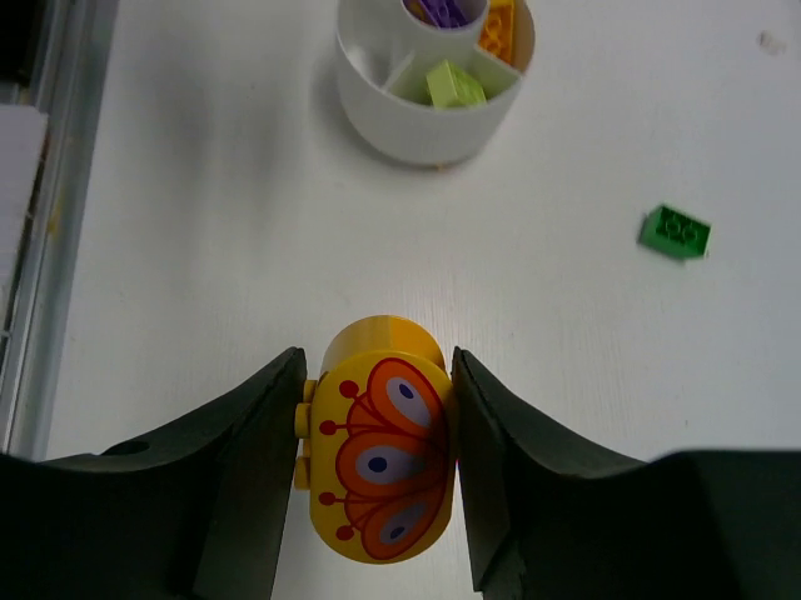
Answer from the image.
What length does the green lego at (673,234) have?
Roughly 5.5 centimeters.
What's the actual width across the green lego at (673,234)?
Roughly 3.7 centimeters.
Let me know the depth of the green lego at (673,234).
Roughly 41.6 centimeters.
